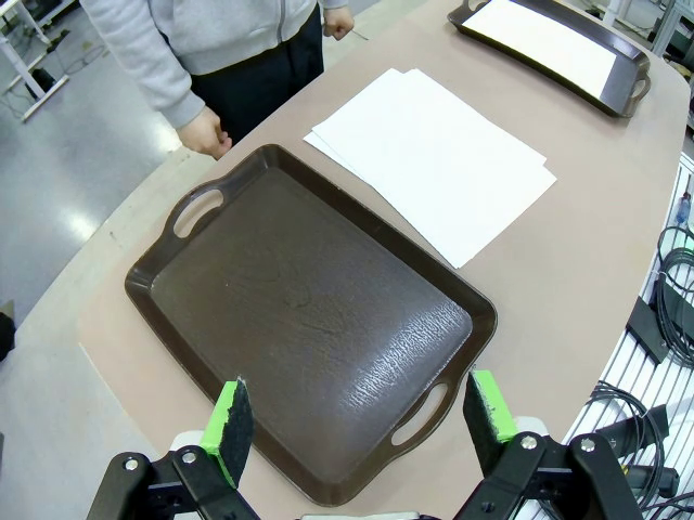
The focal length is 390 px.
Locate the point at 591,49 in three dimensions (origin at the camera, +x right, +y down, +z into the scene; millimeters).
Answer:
(507, -450, 609)

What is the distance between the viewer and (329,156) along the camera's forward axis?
21.43 inches

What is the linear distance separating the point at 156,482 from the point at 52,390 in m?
1.86

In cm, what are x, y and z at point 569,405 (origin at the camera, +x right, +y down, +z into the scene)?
(26.4, 16.6, 39.2)

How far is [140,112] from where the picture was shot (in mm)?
1941

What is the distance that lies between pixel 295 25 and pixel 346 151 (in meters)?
0.32

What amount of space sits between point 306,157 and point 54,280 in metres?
1.74

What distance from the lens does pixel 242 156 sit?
55.7cm

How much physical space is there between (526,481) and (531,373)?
0.39m

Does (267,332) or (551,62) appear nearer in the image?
(267,332)

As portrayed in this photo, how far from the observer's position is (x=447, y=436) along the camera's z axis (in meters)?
0.40

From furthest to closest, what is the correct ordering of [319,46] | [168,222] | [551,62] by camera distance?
1. [319,46]
2. [551,62]
3. [168,222]

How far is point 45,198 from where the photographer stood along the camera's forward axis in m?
1.78

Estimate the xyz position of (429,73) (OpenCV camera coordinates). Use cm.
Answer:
(14.0, -32.7, 59.9)

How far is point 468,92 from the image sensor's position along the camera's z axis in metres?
0.58

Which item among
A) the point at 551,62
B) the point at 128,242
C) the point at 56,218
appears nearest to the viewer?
the point at 551,62

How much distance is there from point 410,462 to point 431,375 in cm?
10.1

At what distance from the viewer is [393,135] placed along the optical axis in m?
0.55

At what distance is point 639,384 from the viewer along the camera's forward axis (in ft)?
1.68

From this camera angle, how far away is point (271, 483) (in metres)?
0.39

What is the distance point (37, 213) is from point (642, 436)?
8.750 ft

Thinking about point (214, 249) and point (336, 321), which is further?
point (214, 249)
